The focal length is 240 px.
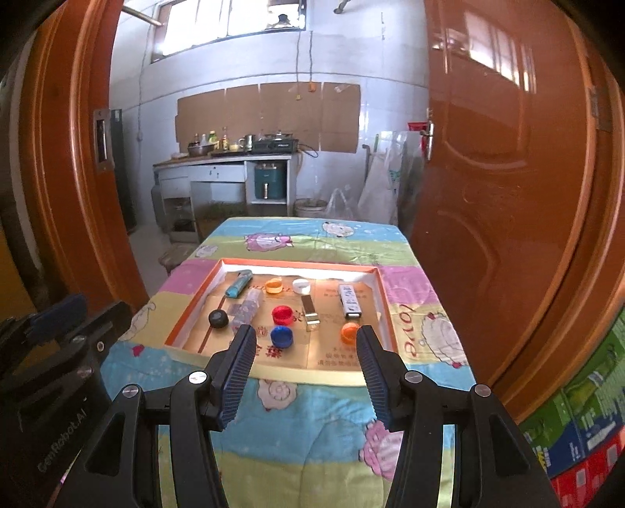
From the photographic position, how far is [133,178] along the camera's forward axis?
2176mm

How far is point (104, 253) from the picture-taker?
268mm

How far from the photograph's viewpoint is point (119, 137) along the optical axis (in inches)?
68.65

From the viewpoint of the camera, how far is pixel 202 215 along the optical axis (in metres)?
1.960

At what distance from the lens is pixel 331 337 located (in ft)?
1.071

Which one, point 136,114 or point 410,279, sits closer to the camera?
point 410,279

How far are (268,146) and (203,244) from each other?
4.004ft

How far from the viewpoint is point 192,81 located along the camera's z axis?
1.644m

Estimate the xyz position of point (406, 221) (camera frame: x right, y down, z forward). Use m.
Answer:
(0.690, -0.322, 1.577)

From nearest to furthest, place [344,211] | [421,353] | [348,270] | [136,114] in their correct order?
1. [421,353]
2. [348,270]
3. [344,211]
4. [136,114]

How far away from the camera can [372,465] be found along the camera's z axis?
17.4 centimetres

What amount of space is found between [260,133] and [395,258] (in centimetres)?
194.1

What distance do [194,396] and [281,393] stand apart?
0.704 ft

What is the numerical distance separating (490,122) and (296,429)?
0.821 metres

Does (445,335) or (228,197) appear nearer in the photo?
(445,335)

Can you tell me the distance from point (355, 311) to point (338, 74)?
2145mm

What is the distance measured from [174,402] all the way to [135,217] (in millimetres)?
3160

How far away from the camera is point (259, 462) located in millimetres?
178

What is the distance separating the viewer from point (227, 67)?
5.191ft

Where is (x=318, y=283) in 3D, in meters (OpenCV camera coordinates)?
(0.018, 0.029, 0.437)

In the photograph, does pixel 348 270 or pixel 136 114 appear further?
pixel 136 114

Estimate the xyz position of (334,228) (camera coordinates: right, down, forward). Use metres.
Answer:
(0.073, -0.110, 0.668)

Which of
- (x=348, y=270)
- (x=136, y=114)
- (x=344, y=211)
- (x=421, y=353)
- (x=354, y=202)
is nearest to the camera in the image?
(x=421, y=353)
